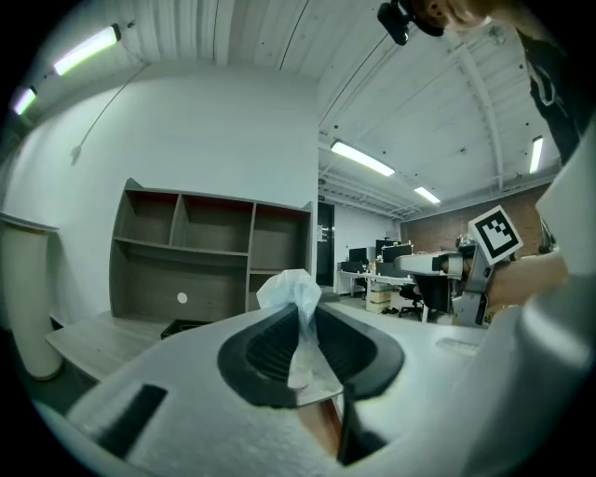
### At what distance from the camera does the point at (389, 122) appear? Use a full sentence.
Seen from the camera, the point at (389, 122) lies at a depth of 1413mm.

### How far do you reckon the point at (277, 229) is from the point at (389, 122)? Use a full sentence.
The actual distance between the point at (277, 229) and the point at (389, 122) is close to 2177mm.

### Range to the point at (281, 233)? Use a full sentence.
In this image, the depth of the point at (281, 233) is roughly 684mm.

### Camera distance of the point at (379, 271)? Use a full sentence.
Measured from the camera, the point at (379, 271) is 2356mm away.

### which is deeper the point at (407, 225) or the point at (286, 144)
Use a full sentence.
Ranking the point at (407, 225) and the point at (286, 144) by depth, the farther comes out as the point at (407, 225).

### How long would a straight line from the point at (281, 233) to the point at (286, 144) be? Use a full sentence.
The actual distance between the point at (281, 233) and the point at (286, 144) is close to 561mm.

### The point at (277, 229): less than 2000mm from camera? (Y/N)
Y

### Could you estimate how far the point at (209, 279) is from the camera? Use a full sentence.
The distance between the lens and the point at (209, 279) is 539mm.

